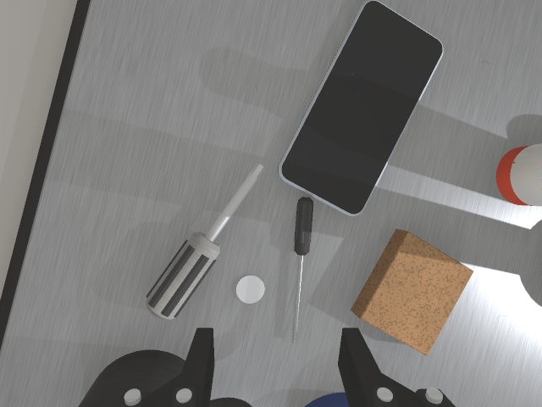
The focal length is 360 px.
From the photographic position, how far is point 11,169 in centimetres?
74.3

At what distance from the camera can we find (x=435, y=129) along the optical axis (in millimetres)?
300

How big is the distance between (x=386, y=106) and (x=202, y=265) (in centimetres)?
18.8

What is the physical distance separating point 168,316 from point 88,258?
7.6 cm

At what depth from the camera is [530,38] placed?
0.310 meters

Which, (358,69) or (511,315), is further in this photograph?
(511,315)

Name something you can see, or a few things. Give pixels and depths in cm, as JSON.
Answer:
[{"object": "coin", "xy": [250, 289], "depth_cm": 27.9}, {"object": "screwdriver", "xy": [193, 260], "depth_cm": 24.9}, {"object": "box", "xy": [412, 291], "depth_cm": 27.9}, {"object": "phone", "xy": [361, 108], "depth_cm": 28.1}]

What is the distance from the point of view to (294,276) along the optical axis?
0.940 feet

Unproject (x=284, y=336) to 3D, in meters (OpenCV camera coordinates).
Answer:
(0.010, 0.107, 0.287)

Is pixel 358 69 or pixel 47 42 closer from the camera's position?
pixel 358 69

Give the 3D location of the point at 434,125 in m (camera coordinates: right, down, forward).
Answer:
(0.136, -0.065, 0.300)

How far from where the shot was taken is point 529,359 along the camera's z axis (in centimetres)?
32.1

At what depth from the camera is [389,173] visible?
0.970ft

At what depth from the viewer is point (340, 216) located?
290mm

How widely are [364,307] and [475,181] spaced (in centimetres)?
14.5

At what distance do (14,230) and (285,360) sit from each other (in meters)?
0.812

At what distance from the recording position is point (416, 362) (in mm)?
305
